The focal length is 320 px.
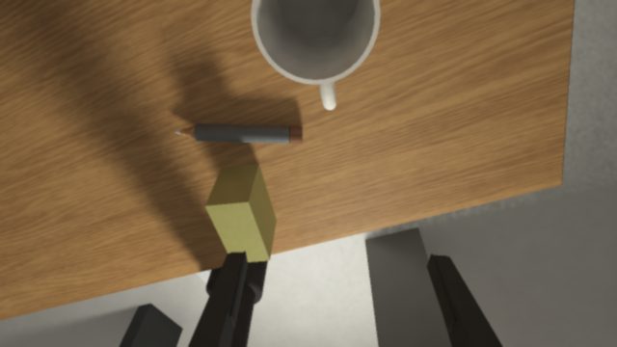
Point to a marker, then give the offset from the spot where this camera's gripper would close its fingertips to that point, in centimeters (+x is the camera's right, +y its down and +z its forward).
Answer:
[244,133], offset (-7.7, -7.5, 20.4)

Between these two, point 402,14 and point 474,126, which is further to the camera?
point 474,126

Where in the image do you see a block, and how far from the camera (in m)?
[243, 212], 0.333 m

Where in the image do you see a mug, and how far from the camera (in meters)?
(315, 39), 0.278 meters

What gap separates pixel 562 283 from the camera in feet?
6.356

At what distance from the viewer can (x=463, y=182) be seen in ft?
1.249

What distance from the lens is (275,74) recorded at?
1.016 feet

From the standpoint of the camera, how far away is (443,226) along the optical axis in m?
1.677

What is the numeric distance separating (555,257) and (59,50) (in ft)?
7.461

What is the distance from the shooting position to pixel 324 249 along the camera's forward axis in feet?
5.998

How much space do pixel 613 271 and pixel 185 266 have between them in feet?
7.867

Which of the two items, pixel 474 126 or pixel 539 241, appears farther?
pixel 539 241

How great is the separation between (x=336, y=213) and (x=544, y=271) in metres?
2.037

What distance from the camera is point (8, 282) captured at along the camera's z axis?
1.812 feet

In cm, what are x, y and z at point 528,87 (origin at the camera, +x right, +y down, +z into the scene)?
(21.0, -8.2, 30.7)

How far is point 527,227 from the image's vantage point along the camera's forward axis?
1.661 m

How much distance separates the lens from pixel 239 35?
289mm

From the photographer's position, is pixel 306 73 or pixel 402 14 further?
pixel 402 14

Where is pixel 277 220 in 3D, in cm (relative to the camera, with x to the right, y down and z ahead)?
(-4.2, 6.3, 43.2)

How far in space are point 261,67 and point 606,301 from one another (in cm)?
273.7
